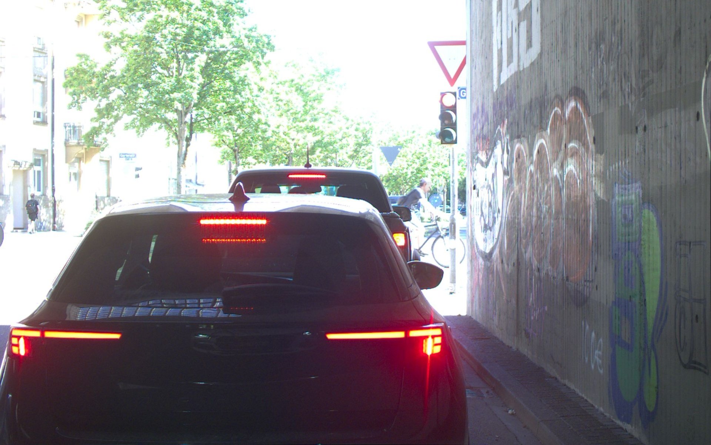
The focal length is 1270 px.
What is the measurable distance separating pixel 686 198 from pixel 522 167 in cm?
557

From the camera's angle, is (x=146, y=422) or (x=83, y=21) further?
(x=83, y=21)

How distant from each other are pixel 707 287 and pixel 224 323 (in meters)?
2.99

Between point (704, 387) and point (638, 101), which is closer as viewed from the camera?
point (704, 387)

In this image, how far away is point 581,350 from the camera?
944cm

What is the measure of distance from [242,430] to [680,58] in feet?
11.7

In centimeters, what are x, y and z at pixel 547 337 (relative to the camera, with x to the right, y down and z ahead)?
(167, 102, 1087)

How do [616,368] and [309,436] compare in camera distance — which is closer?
[309,436]

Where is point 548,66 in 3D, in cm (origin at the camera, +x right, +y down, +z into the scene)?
(166, -128, 1082)

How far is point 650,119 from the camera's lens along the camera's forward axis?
290 inches

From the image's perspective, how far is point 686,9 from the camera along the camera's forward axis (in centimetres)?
666

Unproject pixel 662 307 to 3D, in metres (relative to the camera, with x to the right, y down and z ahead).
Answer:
(1.72, 0.49, 7.06)

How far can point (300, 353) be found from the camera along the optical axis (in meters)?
4.31

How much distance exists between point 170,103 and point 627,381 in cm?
4719

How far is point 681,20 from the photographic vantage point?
22.1ft

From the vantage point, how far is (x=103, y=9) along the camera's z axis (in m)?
62.8

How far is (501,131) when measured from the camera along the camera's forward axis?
45.3 feet

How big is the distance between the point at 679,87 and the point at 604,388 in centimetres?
257

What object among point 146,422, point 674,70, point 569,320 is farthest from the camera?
point 569,320

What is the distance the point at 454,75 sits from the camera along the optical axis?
19.3m

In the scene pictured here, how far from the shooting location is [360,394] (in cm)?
436

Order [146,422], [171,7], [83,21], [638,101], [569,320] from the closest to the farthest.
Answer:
[146,422]
[638,101]
[569,320]
[171,7]
[83,21]

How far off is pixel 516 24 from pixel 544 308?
10.3 feet
